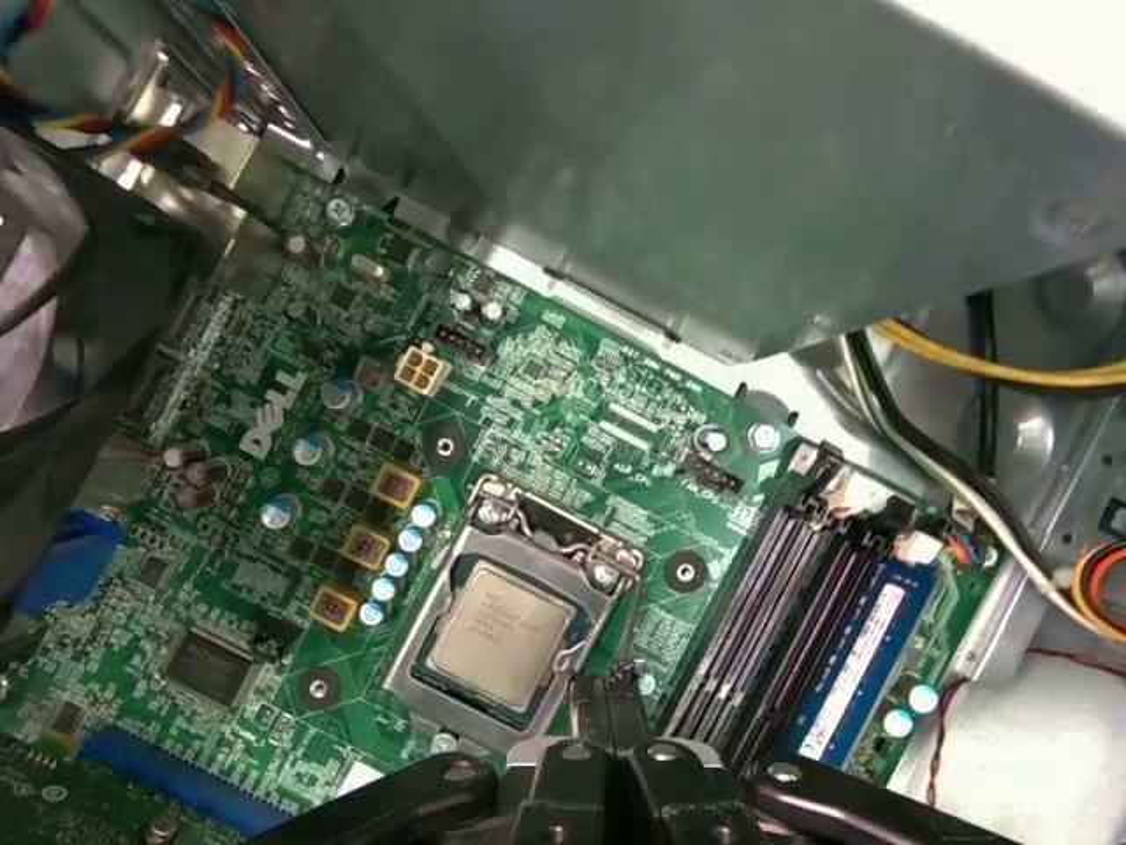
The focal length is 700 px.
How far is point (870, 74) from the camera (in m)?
0.063
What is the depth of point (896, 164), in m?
0.073
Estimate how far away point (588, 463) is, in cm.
19.6
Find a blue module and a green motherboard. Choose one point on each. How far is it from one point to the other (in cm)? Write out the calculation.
Blue module: at (841, 703), depth: about 17.6 cm
Green motherboard: at (342, 388), depth: about 18.6 cm
Gap in the image plane: about 15.3 cm
Depth gap = 18.6 - 17.6 = 1.0 cm
Total distance = sqrt(gap in the image plane^2 + depth gap^2) = sqrt(15.3^2 + 1.0^2) = 15.3 cm
